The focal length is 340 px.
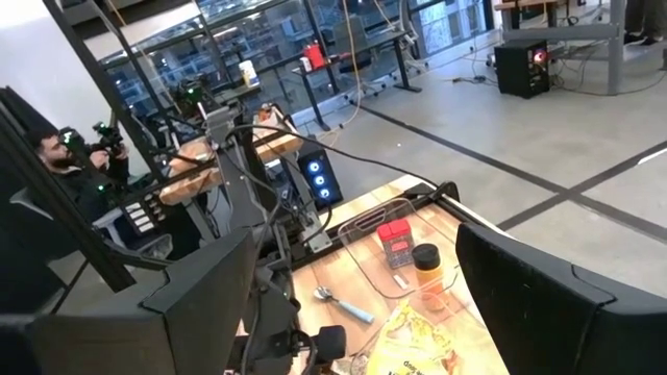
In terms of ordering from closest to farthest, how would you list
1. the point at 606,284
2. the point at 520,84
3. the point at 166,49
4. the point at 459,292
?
the point at 606,284 → the point at 459,292 → the point at 520,84 → the point at 166,49

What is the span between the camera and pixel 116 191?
5.917ft

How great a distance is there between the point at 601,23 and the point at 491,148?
1363mm

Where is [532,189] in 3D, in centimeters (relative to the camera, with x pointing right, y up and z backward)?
(126.9, -2.5, -213.8)

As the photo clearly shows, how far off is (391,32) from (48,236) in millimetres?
4667

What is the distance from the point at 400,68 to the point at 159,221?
410.7 centimetres

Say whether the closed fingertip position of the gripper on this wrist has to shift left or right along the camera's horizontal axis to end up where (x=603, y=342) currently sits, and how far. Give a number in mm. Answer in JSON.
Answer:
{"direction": "right", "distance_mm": 35}

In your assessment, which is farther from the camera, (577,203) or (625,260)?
(577,203)

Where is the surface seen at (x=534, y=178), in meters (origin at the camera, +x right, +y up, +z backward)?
(1.334, 0.043, -2.224)

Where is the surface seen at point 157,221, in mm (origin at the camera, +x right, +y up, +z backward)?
(-946, -197, -1844)

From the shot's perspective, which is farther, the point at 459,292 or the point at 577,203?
the point at 577,203

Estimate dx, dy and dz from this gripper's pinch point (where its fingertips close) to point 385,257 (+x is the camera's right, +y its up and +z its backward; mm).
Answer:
(108, -143, -646)

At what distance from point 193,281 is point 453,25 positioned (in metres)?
5.765

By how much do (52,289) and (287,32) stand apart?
12.354ft

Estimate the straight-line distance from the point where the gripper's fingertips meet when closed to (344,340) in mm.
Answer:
442

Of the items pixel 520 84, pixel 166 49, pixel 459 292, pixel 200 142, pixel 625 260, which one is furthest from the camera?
pixel 166 49

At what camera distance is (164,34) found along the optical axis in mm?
4885

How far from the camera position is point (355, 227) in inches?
34.19

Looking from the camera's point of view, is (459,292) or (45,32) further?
(45,32)

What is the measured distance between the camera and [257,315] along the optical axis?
1.350ft

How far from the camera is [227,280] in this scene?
8.3 cm

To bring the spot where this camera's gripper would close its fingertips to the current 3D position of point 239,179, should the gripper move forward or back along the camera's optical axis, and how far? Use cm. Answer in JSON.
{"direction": "forward", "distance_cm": 41.2}

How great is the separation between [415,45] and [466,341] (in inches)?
205.68

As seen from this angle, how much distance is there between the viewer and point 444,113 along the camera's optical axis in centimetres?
372.0

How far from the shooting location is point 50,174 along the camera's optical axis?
593mm

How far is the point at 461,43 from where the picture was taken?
200.03 inches

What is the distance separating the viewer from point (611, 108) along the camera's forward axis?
2.639 metres
